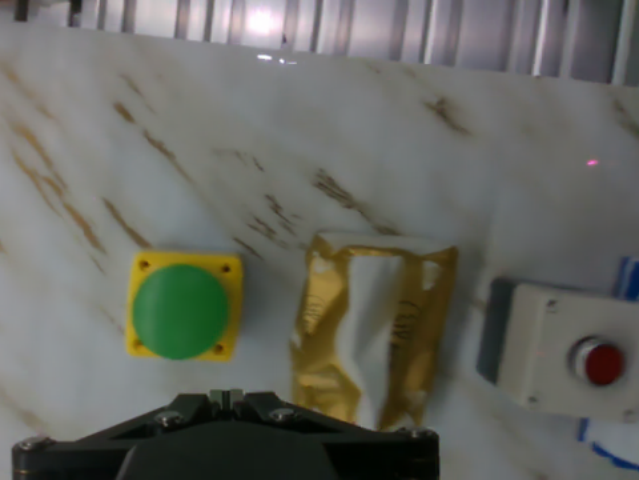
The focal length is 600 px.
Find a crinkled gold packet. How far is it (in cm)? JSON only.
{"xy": [380, 284], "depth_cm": 37.1}
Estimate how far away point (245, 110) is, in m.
0.45
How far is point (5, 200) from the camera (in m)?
0.46
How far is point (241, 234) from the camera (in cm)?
45.3
